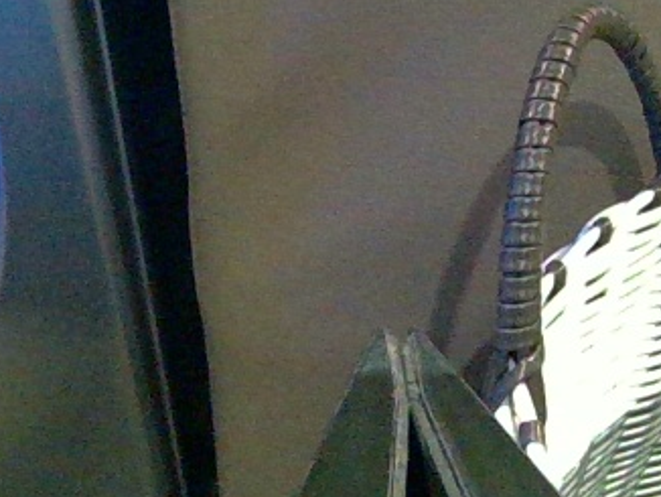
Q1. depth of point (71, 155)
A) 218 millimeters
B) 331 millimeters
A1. B)

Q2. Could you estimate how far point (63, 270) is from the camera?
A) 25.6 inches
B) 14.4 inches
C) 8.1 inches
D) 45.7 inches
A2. B)

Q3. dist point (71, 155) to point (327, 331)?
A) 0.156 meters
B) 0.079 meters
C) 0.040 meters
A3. A)

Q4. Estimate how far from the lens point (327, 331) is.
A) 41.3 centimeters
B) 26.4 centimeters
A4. A)

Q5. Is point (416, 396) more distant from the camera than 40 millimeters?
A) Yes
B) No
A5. A)

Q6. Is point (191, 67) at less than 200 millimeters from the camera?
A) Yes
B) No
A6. B)

